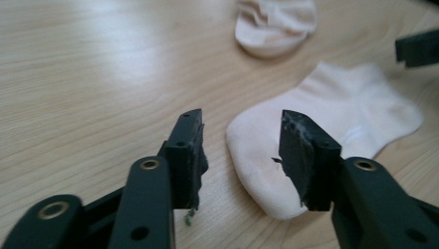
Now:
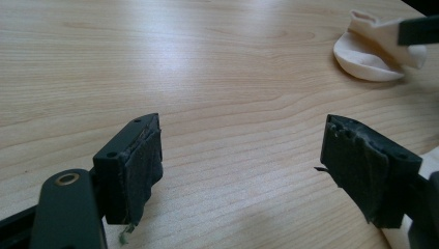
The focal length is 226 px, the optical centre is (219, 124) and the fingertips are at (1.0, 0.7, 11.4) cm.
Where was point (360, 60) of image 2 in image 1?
[263, 39]
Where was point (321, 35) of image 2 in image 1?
[218, 17]
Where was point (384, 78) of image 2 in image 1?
[289, 48]
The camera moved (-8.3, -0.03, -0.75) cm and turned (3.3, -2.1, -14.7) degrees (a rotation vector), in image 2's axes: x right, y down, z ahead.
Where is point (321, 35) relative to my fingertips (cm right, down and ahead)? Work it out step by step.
In image 1: (218, 17)
Lens distortion: small
With the camera's turn undone = (218, 17) rotated by (-3.3, 2.1, 14.7) degrees = (251, 36)
Parallax in x = 251 − 321 = -70 px
Pixels from centre = 251 − 219 = 32 px
Depth = (focal length × move right − pixels from centre × move ahead) / parallax = (226 × (-8.3) − 32 × (-0.75)) / (-70) = (-1875.8 − (-24)) / (-70) = -1851.8 / (-70) = 26.5 cm
Right of the camera ≈ 12.1 cm
Down from the camera ≈ -10.6 cm
From the fingertips = (right, down, depth) − fingertips = (12.1, -10.6, 26.5) − (1.0, 0.7, 11.4) = (11.1, -11.3, 15.1) cm
If I closed now, would that point be between the fingertips? no
